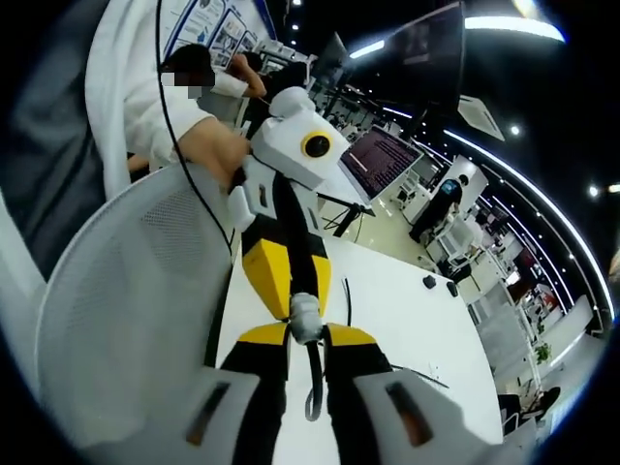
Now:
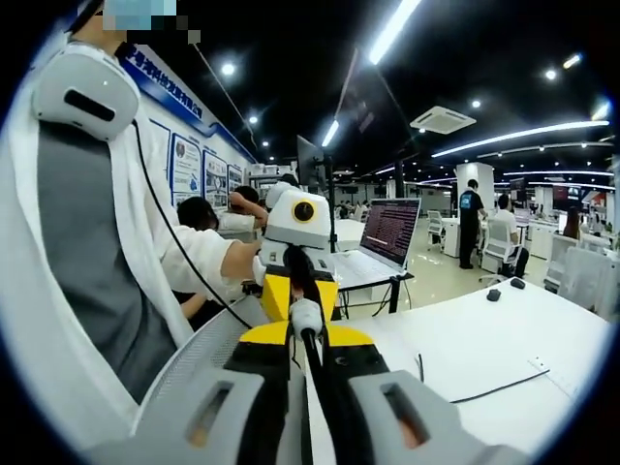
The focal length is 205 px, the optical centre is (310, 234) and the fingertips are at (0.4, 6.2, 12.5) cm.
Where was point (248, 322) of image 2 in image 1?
[199, 188]
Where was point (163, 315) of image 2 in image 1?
[102, 159]
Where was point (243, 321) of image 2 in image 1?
[194, 184]
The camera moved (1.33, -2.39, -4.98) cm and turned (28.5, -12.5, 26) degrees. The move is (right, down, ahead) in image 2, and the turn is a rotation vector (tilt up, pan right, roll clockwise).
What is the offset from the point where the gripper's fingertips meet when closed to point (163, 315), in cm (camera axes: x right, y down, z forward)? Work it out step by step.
Same point in image 1: (102, 159)
Lens distortion: too large to triangulate
Depth by eye ≈ 20.2 cm
Right of the camera ≈ -19.3 cm
Down from the camera ≈ 10.6 cm
From the fingertips = (right, down, depth) - fingertips = (-19.3, 10.6, 20.2) - (0.4, 6.2, 12.5) = (-19.7, 4.4, 7.7) cm
Between the fingers? no
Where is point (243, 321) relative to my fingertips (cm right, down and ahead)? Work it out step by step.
Same point in image 1: (194, 184)
Lens distortion: too large to triangulate
Depth by eye ≈ 30.5 cm
Right of the camera ≈ -11.0 cm
Down from the camera ≈ 14.4 cm
From the fingertips = (right, down, depth) - fingertips = (-11.0, 14.4, 30.5) - (0.4, 6.2, 12.5) = (-11.4, 8.2, 18.0) cm
Between the fingers? no
